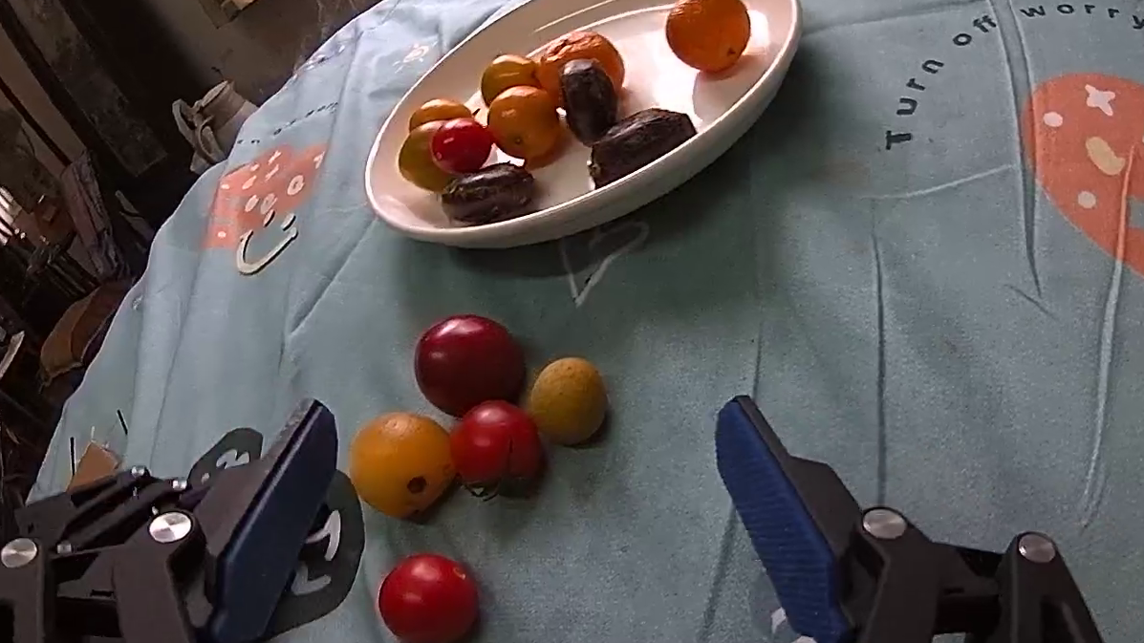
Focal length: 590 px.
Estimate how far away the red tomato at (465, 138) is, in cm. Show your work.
Actual size ~ 2.8 cm
Endpoints: (445, 170), (477, 121)
Apparent size = sqrt((477 - 445)**2 + (170 - 121)**2) = 59 px
Depth = focal length * actual size / apparent size = 590 * 2.8 / 59 = 28.0 cm
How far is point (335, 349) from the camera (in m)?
0.29
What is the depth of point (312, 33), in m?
1.22
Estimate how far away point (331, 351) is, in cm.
28.9
